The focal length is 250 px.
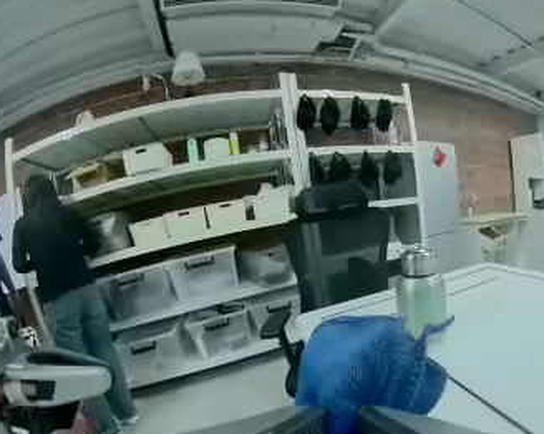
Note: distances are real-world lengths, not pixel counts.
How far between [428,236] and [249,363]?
186.6cm

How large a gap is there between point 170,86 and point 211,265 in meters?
1.33

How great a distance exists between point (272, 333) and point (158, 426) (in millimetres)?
1184

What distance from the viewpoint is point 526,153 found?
103.03 inches

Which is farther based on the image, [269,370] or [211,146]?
[211,146]

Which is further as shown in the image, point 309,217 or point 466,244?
point 466,244

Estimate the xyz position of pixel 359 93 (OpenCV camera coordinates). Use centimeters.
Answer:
(61.1, -98.1, 185.4)

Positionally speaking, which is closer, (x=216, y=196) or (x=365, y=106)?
(x=365, y=106)

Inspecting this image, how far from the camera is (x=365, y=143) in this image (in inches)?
100.32

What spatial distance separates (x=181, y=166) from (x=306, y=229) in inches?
36.85

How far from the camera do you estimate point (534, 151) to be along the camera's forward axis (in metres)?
2.47

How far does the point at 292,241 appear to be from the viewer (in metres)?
1.22

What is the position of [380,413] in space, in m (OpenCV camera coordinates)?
(0.039, 0.075, 0.071)

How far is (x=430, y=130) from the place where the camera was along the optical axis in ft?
8.91

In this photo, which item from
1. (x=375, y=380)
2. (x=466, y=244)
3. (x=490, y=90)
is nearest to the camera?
(x=375, y=380)

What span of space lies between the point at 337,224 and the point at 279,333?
1.944 feet

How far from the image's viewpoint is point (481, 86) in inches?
100.90

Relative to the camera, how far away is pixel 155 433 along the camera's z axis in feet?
3.84

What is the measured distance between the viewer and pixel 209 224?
172.5 cm

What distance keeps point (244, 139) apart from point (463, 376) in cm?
236.1

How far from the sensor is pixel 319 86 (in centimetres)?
254.7

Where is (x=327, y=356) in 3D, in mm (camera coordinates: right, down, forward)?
(22, 61, 97)

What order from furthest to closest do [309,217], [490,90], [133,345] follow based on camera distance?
[490,90] > [133,345] > [309,217]
